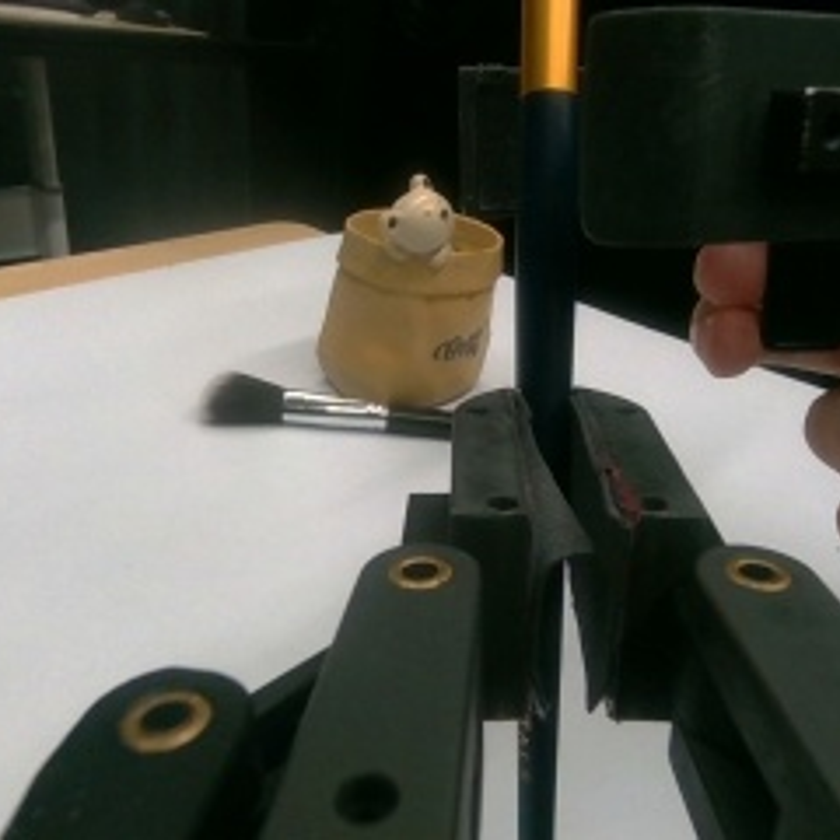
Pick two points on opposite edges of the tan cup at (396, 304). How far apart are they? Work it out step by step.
Actual span ≈ 7.3 cm
Edge pixels: (334, 292), (489, 323)
Span in the image = √((489 − 334)² + (323 − 292)²) = 158 px
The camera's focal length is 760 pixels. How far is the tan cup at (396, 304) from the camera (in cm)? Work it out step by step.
Distance = focal length × actual span / span in the image = 760 × 7.3 / 158 = 35.1 cm
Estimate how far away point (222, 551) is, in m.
0.26
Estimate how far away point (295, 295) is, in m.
0.47
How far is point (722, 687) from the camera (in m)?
0.06
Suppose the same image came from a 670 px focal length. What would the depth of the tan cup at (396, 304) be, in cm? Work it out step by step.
Distance = focal length × actual span / span in the image = 670 × 7.3 / 158 = 31.0 cm
